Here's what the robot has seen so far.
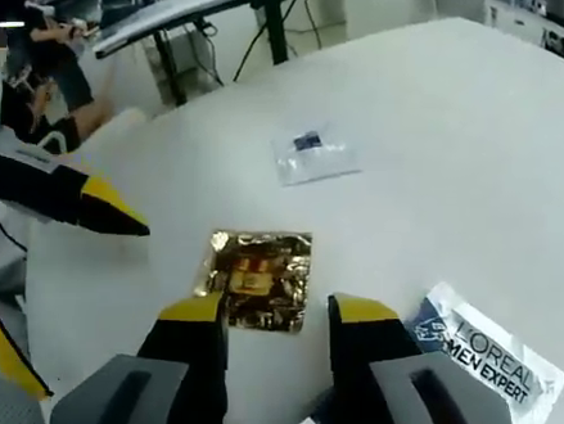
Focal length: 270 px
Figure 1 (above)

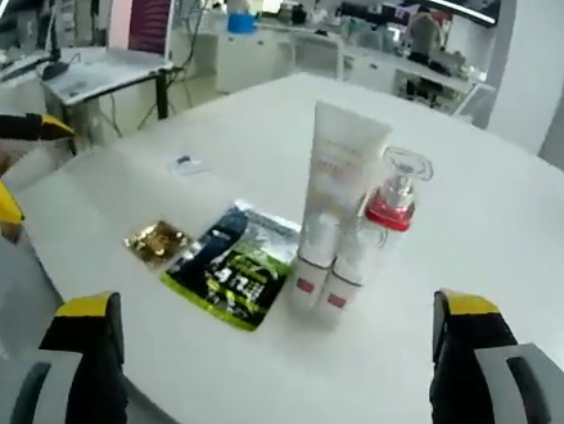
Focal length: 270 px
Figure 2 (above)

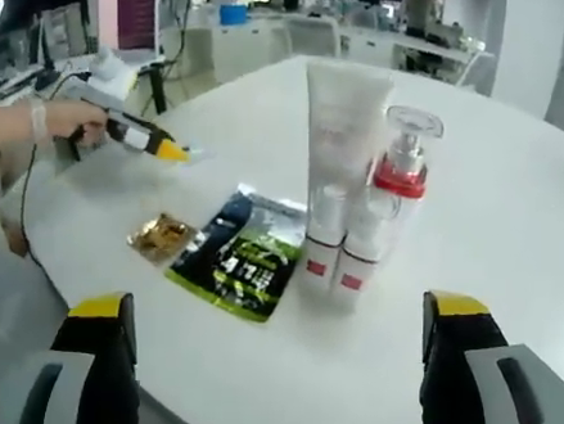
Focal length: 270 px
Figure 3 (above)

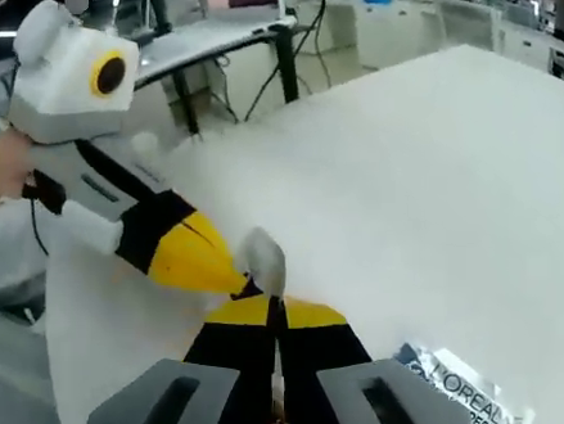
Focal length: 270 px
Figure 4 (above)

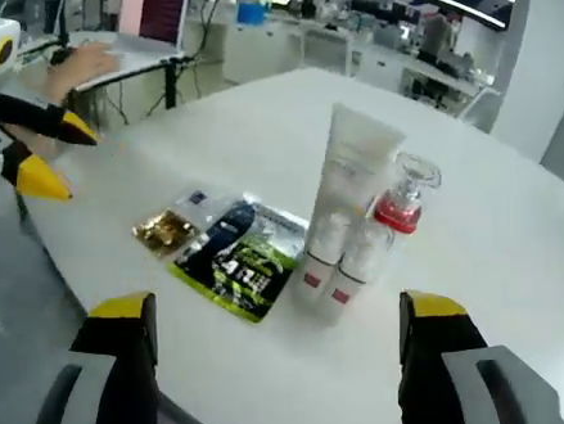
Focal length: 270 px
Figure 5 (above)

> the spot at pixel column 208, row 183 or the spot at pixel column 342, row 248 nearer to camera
Weighing the spot at pixel column 208, row 183 against the spot at pixel column 342, row 248 for camera distance, the nearer is the spot at pixel column 342, row 248.
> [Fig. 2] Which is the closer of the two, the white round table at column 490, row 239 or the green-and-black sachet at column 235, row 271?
Between the white round table at column 490, row 239 and the green-and-black sachet at column 235, row 271, the lens is nearest to the green-and-black sachet.
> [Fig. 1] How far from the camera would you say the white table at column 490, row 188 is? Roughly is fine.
The white table at column 490, row 188 has a depth from the camera of 0.16 metres.
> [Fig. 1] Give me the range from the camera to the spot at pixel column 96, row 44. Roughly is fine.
Along the camera's viewing axis, the spot at pixel column 96, row 44 is 0.21 metres out.
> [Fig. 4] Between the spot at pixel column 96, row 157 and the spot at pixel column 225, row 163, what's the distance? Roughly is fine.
The actual distance between the spot at pixel column 96, row 157 and the spot at pixel column 225, row 163 is close to 0.18 metres.
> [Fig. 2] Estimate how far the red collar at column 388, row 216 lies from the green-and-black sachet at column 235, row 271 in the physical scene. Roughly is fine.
As the crow flies, the green-and-black sachet at column 235, row 271 to the red collar at column 388, row 216 is 0.17 metres.
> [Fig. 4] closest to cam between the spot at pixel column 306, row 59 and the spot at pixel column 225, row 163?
Of the spot at pixel column 306, row 59 and the spot at pixel column 225, row 163, the camera is closer to the spot at pixel column 225, row 163.
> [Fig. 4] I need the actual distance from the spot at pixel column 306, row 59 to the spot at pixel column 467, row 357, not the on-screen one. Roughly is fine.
Between the spot at pixel column 306, row 59 and the spot at pixel column 467, row 357, the distance is 3.46 metres.
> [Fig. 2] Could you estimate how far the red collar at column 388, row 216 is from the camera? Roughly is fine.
The camera's distance to the red collar at column 388, row 216 comes out to 0.19 metres.
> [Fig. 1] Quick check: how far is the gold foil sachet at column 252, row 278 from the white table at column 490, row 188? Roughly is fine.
The real-world distance between the gold foil sachet at column 252, row 278 and the white table at column 490, row 188 is approximately 0.18 metres.
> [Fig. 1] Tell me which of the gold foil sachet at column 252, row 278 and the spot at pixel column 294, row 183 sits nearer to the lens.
When the gold foil sachet at column 252, row 278 and the spot at pixel column 294, row 183 are compared by distance to the camera, the closer is the gold foil sachet at column 252, row 278.
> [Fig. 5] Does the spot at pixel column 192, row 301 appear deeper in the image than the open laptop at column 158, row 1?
No
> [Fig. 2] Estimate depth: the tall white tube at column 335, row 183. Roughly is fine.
The estimated depth of the tall white tube at column 335, row 183 from the camera is 0.20 metres.
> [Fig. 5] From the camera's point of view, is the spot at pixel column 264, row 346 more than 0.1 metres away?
Yes
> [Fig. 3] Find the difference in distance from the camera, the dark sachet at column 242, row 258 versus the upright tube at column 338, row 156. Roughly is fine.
Subtracting the depth of the upright tube at column 338, row 156 from that of the dark sachet at column 242, row 258 gives 0.09 metres.
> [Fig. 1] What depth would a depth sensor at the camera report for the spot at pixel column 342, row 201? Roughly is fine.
The camera sees the spot at pixel column 342, row 201 at a depth of 0.18 metres.
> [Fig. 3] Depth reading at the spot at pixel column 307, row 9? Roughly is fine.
Along the camera's viewing axis, the spot at pixel column 307, row 9 is 4.21 metres out.
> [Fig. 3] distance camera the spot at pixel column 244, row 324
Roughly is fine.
The spot at pixel column 244, row 324 lies at roughly 0.22 metres from the camera.
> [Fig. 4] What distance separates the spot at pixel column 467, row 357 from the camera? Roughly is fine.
Seen from the camera, the spot at pixel column 467, row 357 lies at a depth of 0.12 metres.
